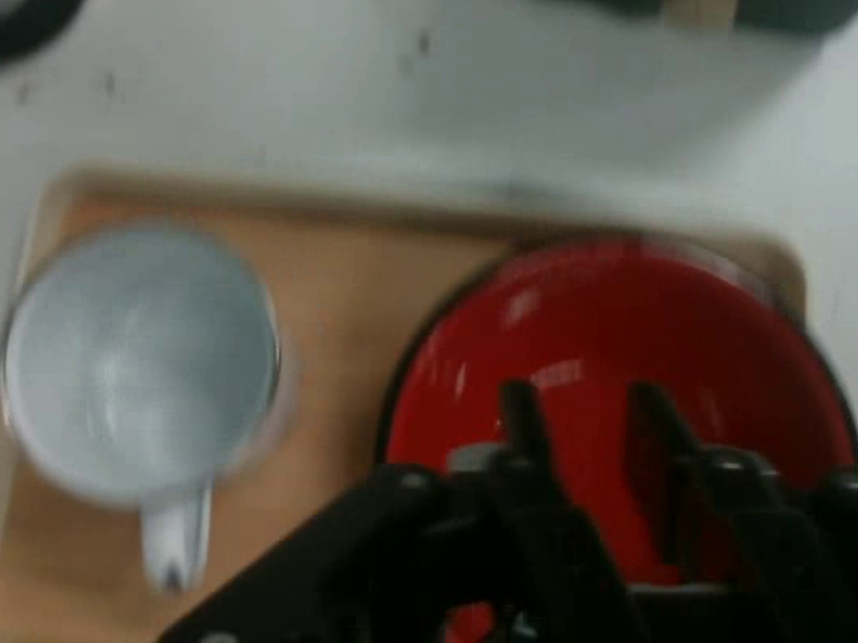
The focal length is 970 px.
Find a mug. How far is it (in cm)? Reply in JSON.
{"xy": [140, 356], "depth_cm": 34.2}
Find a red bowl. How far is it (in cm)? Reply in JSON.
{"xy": [629, 331], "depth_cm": 35.9}
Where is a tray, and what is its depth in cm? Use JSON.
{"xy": [356, 283], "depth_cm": 39.2}
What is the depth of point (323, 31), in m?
0.416
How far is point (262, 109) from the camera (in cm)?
41.0
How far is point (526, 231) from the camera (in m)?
0.397
